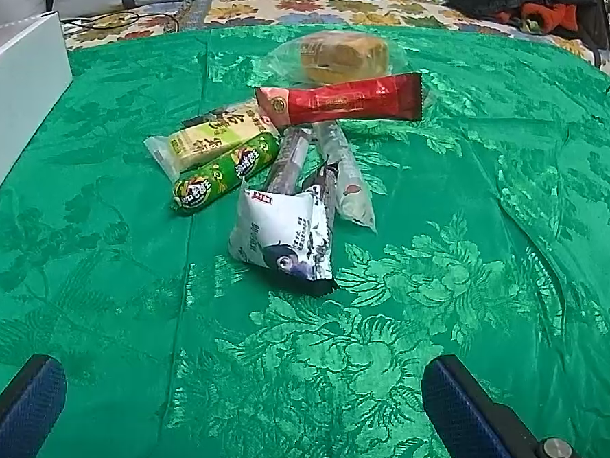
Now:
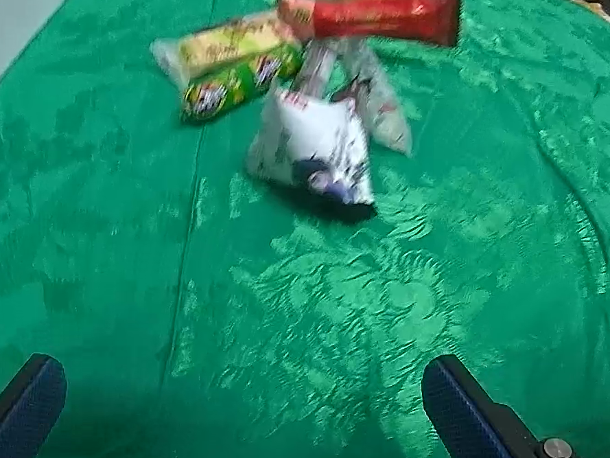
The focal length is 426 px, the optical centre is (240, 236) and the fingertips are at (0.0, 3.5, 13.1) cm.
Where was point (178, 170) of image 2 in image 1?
[172, 256]
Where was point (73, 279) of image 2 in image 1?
[85, 351]
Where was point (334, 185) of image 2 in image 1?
[299, 265]
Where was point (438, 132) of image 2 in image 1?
[403, 204]
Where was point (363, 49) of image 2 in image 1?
[334, 132]
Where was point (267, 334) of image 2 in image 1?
[246, 392]
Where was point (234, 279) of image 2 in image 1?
[218, 348]
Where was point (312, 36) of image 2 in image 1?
[288, 123]
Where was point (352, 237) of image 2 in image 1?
[319, 308]
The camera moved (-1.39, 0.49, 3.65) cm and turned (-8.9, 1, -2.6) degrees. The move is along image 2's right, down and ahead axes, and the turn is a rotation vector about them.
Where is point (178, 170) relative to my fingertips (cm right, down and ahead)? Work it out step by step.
Match in image 1: (172, 256)
Lens distortion: too large to triangulate
Depth ≈ 21.9 cm
Right of the camera = (x - centre x) × depth / focal length = (178 - 240) × 21.9 / 426 = -3.2 cm
Down from the camera = (y - centre y) × depth / focal length = (170 - 236) × 21.9 / 426 = -3.4 cm
Offset = (right, down, depth) - fingertips = (-3.2, -3.4, 21.9) - (0.0, 3.5, 13.1) = (-3.2, -6.9, 8.8) cm
If I closed now, would that point be between the fingertips? no
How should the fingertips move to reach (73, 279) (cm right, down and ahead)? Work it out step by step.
Match in image 1: (85, 351)
Lens distortion: too large to triangulate
Depth ≈ 17.8 cm
Right of the camera ≈ -7.4 cm
Down from the camera ≈ 1.9 cm
Offset = (right, down, depth) - fingertips = (-7.4, 1.9, 17.8) - (0.0, 3.5, 13.1) = (-7.4, -1.6, 4.7) cm
If I closed now, would that point be between the fingertips? no
